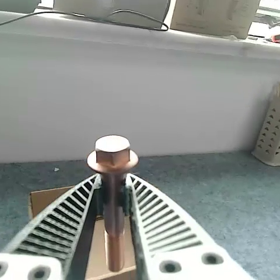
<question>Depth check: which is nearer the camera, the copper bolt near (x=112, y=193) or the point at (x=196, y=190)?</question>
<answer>the copper bolt near (x=112, y=193)</answer>
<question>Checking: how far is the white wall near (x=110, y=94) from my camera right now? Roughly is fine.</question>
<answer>50 cm</answer>
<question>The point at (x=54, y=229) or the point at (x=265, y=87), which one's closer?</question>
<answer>the point at (x=54, y=229)</answer>
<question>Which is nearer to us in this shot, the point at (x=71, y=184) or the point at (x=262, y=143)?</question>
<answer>the point at (x=71, y=184)</answer>
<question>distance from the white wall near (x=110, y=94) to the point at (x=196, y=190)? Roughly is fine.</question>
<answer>25 cm</answer>
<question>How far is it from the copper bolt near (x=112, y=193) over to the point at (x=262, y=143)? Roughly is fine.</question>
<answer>61 cm</answer>
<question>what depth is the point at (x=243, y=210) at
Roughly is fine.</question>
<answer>48 cm</answer>
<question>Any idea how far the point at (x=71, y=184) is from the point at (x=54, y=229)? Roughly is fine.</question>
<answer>39 cm</answer>
